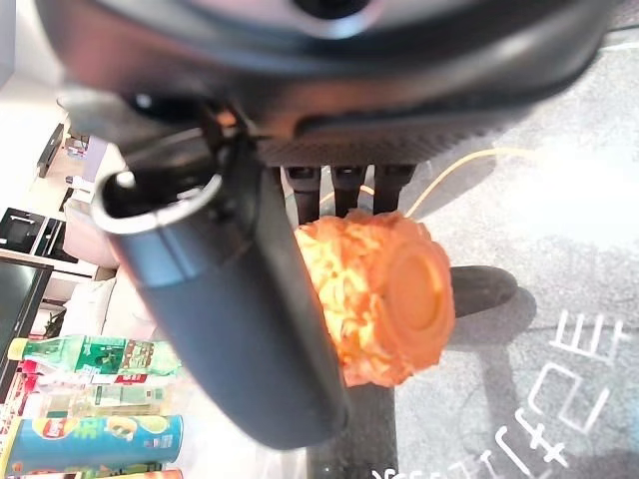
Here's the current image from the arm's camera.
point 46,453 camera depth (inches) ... 12
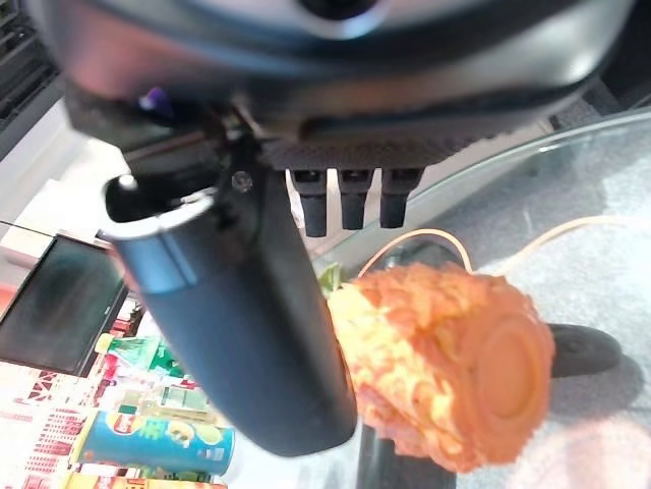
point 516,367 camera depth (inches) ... 5
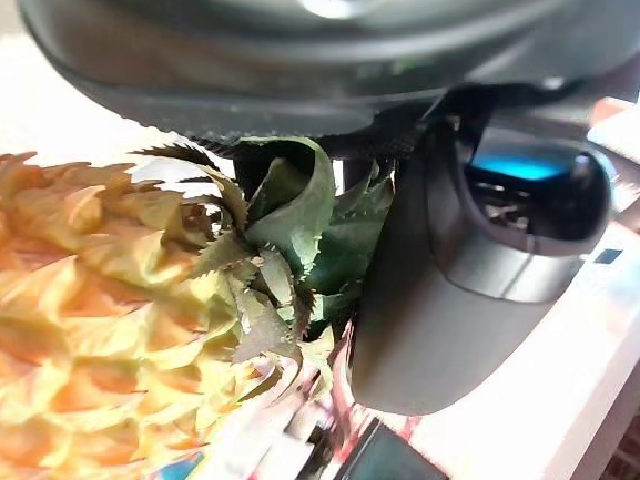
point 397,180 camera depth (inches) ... 3
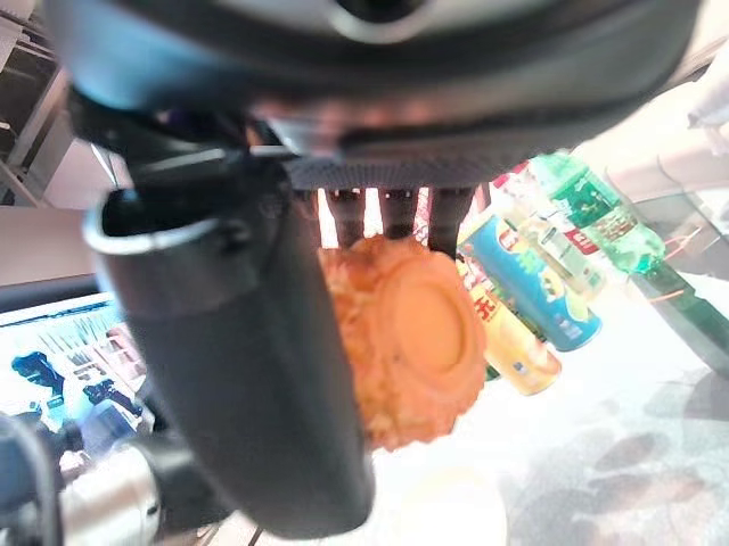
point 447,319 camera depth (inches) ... 5
